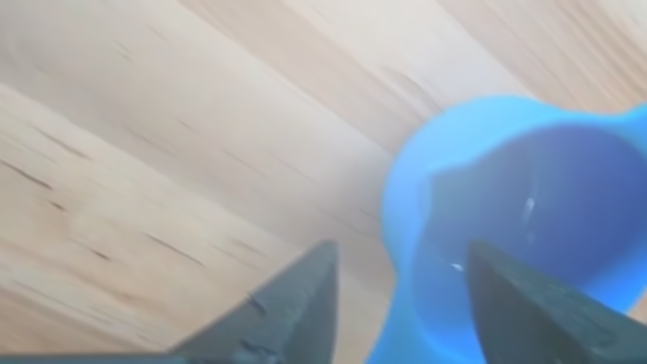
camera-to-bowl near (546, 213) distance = 6.0 inches
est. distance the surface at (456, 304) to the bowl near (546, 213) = 1.8 inches
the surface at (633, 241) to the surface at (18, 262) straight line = 7.1 inches
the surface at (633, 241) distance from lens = 4.8 inches
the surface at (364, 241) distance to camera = 6.2 inches
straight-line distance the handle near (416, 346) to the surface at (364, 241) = 1.8 inches
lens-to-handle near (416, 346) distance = 4.6 inches
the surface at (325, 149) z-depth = 5.6 inches
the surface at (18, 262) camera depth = 5.6 inches
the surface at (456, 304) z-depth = 5.7 inches
